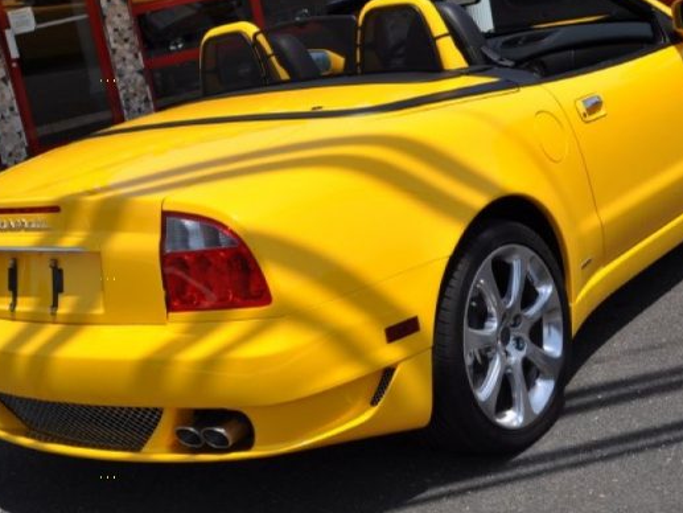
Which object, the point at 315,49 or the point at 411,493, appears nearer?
the point at 411,493

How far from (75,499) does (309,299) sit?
1.35 m

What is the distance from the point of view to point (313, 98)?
4.80m

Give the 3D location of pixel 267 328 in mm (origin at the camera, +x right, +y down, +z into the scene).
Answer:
(-207, 202, 3668)

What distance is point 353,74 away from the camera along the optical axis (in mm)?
5127

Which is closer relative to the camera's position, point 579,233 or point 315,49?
point 579,233

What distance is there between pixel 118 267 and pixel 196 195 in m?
0.31

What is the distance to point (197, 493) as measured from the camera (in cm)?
443

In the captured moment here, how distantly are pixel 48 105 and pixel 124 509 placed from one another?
10.0m

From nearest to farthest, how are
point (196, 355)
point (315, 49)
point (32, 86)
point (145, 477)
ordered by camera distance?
point (196, 355) → point (145, 477) → point (315, 49) → point (32, 86)

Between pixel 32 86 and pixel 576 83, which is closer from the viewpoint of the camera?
pixel 576 83

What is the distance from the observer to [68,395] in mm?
3903

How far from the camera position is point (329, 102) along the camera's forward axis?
15.2 ft

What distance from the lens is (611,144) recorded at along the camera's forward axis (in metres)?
4.88

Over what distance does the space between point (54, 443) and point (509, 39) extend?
3.16 meters

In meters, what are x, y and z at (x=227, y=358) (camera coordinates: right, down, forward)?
(-0.32, 0.29, 3.65)

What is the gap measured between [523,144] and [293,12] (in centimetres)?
1029

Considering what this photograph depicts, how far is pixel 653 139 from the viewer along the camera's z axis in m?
5.12

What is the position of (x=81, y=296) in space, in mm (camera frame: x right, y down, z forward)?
(-779, 120, 3925)

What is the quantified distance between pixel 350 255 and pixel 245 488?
3.42ft

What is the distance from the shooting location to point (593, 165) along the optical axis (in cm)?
476

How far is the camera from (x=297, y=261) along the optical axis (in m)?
3.72

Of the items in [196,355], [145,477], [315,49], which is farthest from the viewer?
[315,49]
